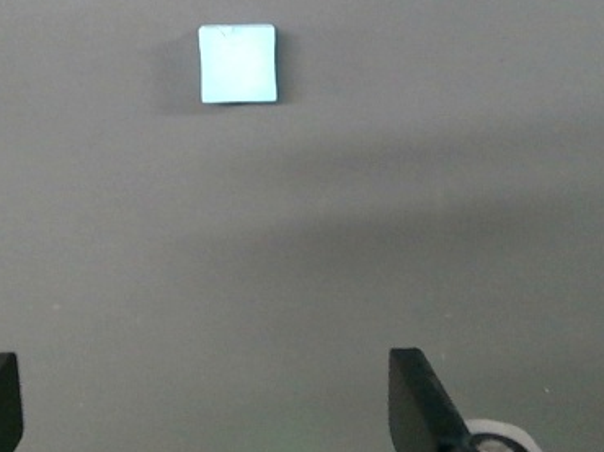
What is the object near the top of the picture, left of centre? A light blue square block
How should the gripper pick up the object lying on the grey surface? Centre the open jaws over it, then close them gently on two opposite sides.
What translation, sideways and vertical only, points the jaws at the blue block at (239, 64)? Adjust 0.1 inches right and 4.0 inches up.
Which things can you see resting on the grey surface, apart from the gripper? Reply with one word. Block
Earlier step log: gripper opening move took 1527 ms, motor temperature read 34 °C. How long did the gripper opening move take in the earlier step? 1527 ms
30 inches forward along the gripper axis — would that still leave it short of the blue block at (239, 64)? No
